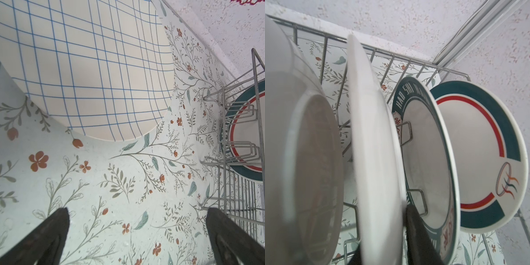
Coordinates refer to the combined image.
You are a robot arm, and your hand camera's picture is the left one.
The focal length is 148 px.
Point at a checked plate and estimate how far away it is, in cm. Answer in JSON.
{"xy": [80, 69], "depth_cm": 17.1}
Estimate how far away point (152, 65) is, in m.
0.25
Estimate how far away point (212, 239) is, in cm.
9.4
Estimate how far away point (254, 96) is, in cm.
32.8
